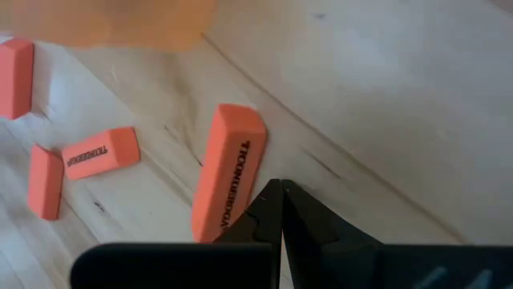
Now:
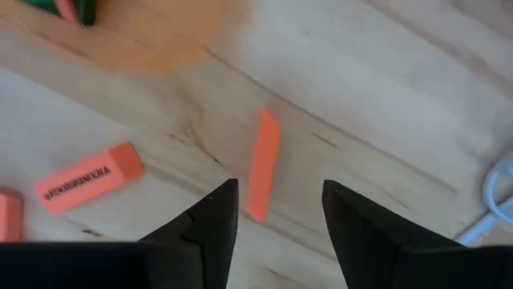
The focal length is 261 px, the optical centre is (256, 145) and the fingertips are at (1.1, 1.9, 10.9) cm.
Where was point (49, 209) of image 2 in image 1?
[69, 175]
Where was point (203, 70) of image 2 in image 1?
[200, 60]
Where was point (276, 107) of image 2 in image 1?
[268, 113]
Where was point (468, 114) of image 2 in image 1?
out of view
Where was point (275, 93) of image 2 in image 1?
[270, 94]
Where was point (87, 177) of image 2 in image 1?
[93, 153]
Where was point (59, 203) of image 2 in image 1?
[74, 172]
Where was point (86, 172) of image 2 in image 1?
[92, 148]
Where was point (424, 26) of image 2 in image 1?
out of view
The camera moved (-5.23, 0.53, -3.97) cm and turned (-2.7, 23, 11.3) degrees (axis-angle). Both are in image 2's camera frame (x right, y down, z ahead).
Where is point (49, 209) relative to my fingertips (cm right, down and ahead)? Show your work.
In image 1: (69, 175)
Lens distortion: small
Corrected for the turn = (69, 175) rotated by (2.7, -23, -11.3) degrees = (-150, 244)
Parallax in x = -150 - 49 = -199 px
Pixels from centre = -150 - 256 = -406 px
Depth = (focal length * move right - pixels from centre * move ahead) / parallax = (261 * (-5.23) - (-406) * (-3.97)) / (-199) = (-1365.03 - 1611.82) / (-199) = -2976.85 / (-199) = 15.0 cm
Right of the camera: about -12.1 cm
Down from the camera: about 3.8 cm
From the fingertips = (right, down, depth) - fingertips = (-12.1, 3.8, 15.0) - (1.1, 1.9, 10.9) = (-13.2, 1.9, 4.1) cm
If I closed now, would that point be between the fingertips? no
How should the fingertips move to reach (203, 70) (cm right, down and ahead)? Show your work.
In image 1: (200, 60)
Lens distortion: small
Corrected for the turn = (200, 60) rotated by (2.7, -23, -11.3) degrees = (48, 54)
Parallax in x = 48 - 203 = -155 px
Pixels from centre = 48 - 256 = -208 px
Depth = (focal length * move right - pixels from centre * move ahead) / parallax = (261 * (-5.23) - (-208) * (-3.97)) / (-155) = (-1365.03 - 825.76) / (-155) = -2190.79 / (-155) = 14.1 cm
Right of the camera = (x - centre x) * depth / focal length = (203 - 256) * 14.1 / 261 = -2.9 cm
Down from the camera = (y - centre y) * depth / focal length = (70 - 145) * 14.1 / 261 = -4.1 cm
From the fingertips = (right, down, depth) - fingertips = (-2.9, -4.1, 14.1) - (1.1, 1.9, 10.9) = (-4.0, -6.0, 3.2) cm
If I closed now, would that point be between the fingertips? no
